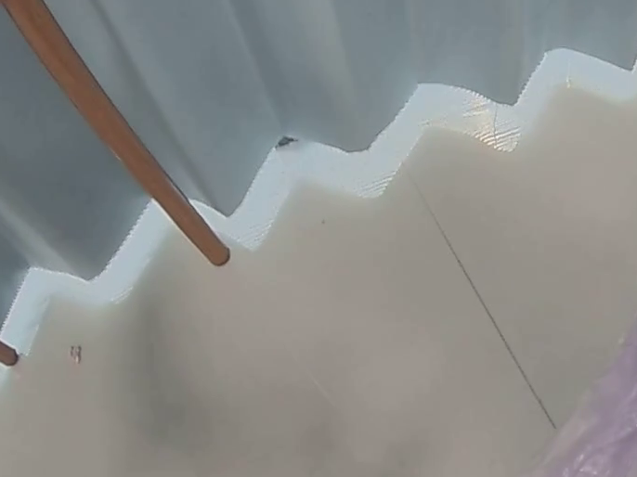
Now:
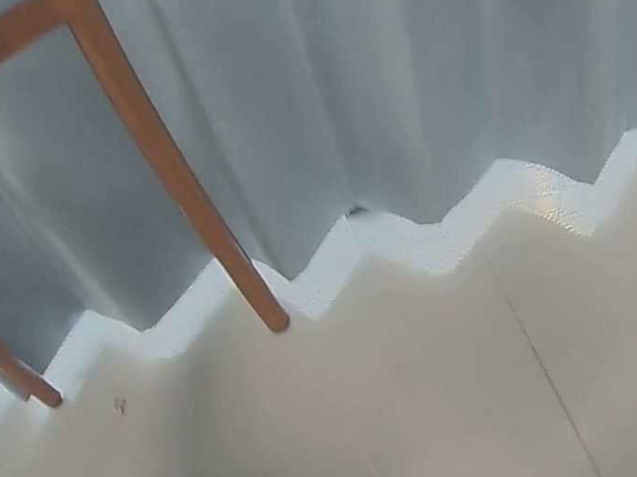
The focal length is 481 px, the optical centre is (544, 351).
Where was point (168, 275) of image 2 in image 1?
[110, 222]
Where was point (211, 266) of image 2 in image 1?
[150, 208]
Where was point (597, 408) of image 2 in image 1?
[519, 313]
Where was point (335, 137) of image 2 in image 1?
[260, 72]
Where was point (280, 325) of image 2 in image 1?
[221, 258]
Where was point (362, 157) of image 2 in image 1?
[288, 89]
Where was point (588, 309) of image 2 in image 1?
[509, 223]
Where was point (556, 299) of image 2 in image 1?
[480, 215]
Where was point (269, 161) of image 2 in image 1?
[199, 103]
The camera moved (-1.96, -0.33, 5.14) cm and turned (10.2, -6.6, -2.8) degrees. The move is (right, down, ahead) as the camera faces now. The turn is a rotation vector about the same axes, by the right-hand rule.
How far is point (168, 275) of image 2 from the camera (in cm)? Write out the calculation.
Same point in image 1: (110, 222)
Lens distortion: too large to triangulate
Depth by eye ≈ 50.1 cm
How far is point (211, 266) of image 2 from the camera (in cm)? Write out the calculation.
Same point in image 1: (150, 208)
Lens distortion: too large to triangulate
Depth by eye ≈ 54.1 cm
